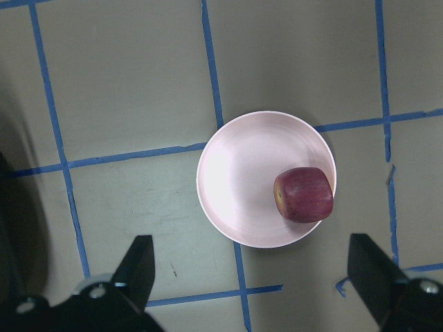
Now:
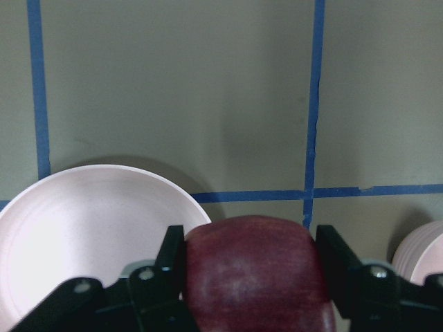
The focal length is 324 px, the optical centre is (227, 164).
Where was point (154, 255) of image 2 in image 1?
[287, 168]
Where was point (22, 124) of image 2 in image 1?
[206, 96]
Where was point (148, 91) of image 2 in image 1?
[275, 66]
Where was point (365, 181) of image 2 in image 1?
[428, 106]
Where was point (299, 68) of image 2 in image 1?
[370, 35]
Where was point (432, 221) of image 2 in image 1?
out of view
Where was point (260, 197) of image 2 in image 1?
[352, 125]
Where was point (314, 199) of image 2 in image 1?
[391, 123]
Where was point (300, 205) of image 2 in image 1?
[381, 128]
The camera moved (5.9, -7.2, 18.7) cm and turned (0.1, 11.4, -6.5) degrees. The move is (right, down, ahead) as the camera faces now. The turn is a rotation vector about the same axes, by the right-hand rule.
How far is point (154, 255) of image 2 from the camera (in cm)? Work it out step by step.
In image 1: (287, 168)
Lens distortion: small
With the camera's turn undone = (287, 168) rotated by (-0.1, -11.4, 6.5) degrees = (221, 172)
Shift in y = 172 − 255 = -83 px
Pixels from centre = 172 − 164 = 8 px
Depth = (focal length × move down − pixels from centre × move ahead) ÷ shift = (324 × (-7.2) − 8 × 18.7) ÷ (-83) = (-2332.8 − 149.6) ÷ (-83) = -2482.4 ÷ (-83) = 29.9 cm
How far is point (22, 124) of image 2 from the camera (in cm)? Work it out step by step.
In image 1: (206, 96)
Lens distortion: small
With the camera's turn undone = (206, 96) rotated by (-0.1, -11.4, 6.5) degrees = (148, 89)
Shift in x = 148 − 22 = 126 px
Pixels from centre = 148 − 227 = -79 px
Depth = (focal length × move right − pixels from centre × move ahead) ÷ shift = (324 × 5.9 − (-79) × 18.7) ÷ 126 = (1911.6 − (-1477.3)) ÷ 126 = 3388.9 ÷ 126 = 26.9 cm
